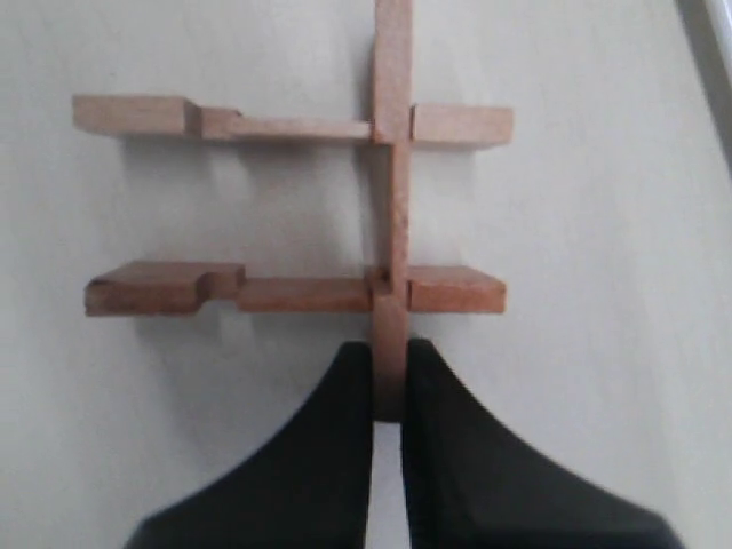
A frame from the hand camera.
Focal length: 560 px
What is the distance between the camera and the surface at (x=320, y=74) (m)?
0.124 m
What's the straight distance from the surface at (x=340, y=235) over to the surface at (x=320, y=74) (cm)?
3.5 cm
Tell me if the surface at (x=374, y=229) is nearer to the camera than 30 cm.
Yes
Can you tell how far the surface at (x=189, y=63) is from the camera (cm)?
12.1 cm
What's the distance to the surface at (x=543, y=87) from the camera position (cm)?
13.0 cm
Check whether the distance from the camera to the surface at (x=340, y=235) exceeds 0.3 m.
No
